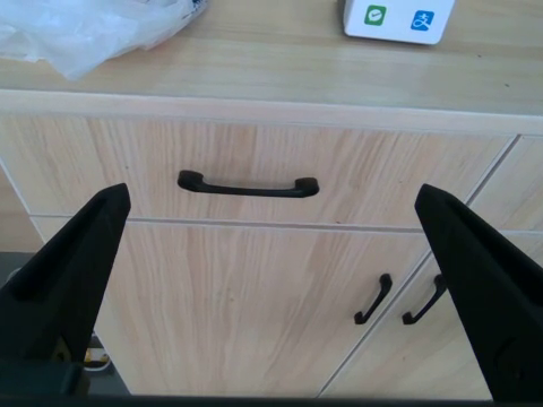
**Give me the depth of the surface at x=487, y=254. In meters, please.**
Close to 0.097 meters.

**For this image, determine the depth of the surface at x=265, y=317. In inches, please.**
Looks like 22.7 inches.

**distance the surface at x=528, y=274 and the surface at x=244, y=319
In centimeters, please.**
They're about 52.4 centimeters apart.

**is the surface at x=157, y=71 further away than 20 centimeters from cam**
yes

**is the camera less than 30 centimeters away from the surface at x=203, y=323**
no

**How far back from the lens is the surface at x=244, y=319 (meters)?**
Around 0.576 meters.

